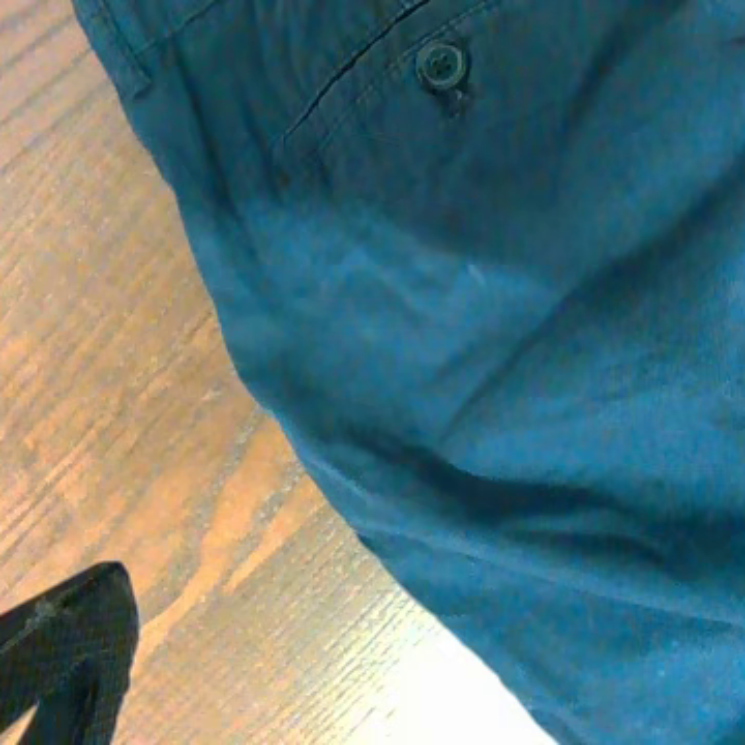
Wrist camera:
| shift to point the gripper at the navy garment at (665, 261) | right 5.5 cm / up 2.2 cm |
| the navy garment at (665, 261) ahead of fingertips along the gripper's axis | 10.6 cm |
